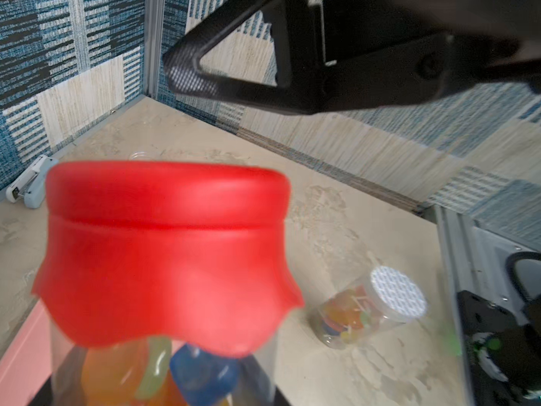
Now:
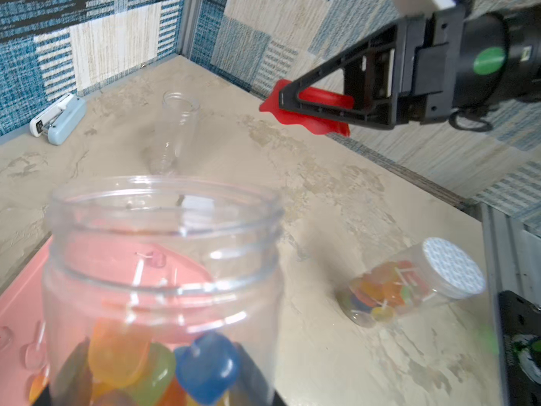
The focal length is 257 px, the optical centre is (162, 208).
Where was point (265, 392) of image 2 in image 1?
on the gripper
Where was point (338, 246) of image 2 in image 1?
[308, 270]
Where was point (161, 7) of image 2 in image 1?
[123, 58]
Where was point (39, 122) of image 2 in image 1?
[15, 188]
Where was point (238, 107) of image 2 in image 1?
[205, 143]
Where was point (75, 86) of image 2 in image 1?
[48, 144]
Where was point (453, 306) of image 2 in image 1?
hidden
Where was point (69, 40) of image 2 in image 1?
[37, 106]
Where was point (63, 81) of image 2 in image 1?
[36, 142]
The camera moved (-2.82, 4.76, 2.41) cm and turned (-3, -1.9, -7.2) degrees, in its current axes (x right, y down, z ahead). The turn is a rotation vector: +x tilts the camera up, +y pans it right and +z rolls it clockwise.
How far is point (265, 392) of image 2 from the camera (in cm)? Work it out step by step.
Match in image 1: it moves with the camera, so can't triangulate
Depth by eye: about 6.3 cm
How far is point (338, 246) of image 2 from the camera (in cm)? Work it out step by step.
Match in image 1: (308, 270)
Lens distortion: small
Without the rotation = (308, 270) rotated by (3, 1.9, 7.2) degrees = (309, 275)
Parallax in x = 309 - 338 = -29 px
Pixels from centre = 309 - 162 = 147 px
Depth = (focal length * move right - pixels from centre * move ahead) / parallax = (257 * (-2.82) - 147 * 2.41) / (-29) = (-724.74 - 354.27) / (-29) = -1079.01 / (-29) = 37.2 cm
